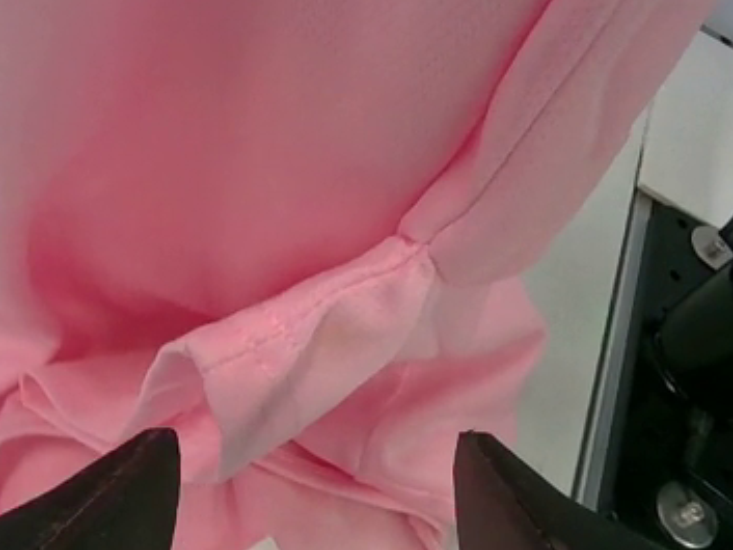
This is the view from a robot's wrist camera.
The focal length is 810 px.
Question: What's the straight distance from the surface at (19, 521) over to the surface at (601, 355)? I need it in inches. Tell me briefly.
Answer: As the crow flies, the surface at (19, 521) to the surface at (601, 355) is 12.6 in.

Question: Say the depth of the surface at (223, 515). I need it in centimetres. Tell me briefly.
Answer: The distance from the camera to the surface at (223, 515) is 25.8 cm.

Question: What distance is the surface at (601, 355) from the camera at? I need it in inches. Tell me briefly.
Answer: In camera coordinates, the surface at (601, 355) has a depth of 14.9 in.

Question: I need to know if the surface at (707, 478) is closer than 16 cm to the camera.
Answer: Nope

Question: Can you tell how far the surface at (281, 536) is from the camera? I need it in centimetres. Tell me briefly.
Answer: The distance between the lens and the surface at (281, 536) is 26.1 cm.

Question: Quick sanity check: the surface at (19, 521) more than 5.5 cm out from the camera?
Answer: Yep

